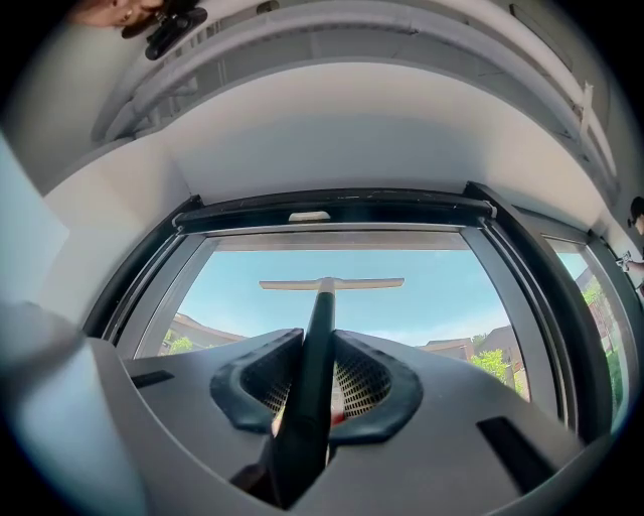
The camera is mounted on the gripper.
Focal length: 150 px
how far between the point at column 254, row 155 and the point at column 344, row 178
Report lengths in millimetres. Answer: 251 mm.
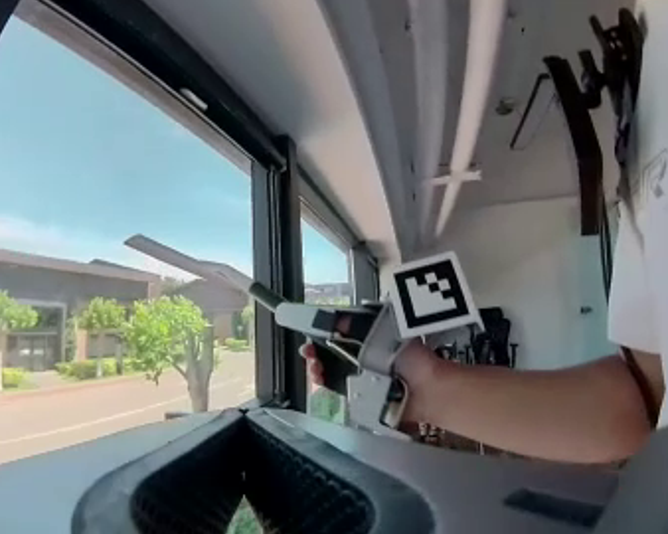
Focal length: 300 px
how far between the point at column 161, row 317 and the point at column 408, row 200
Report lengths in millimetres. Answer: 2187 mm.
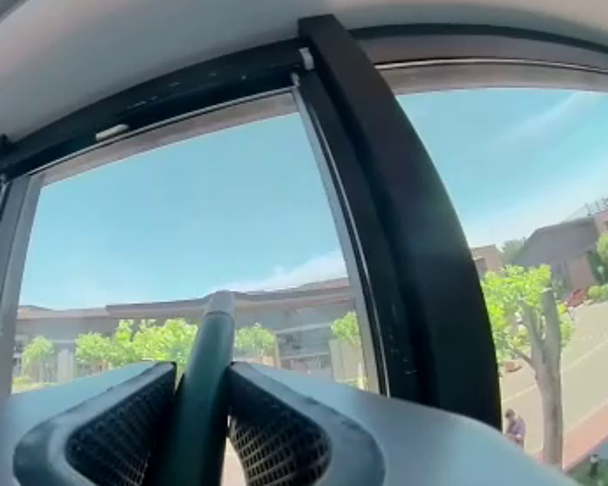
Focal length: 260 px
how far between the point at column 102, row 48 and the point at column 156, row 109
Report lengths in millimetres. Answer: 210 mm.
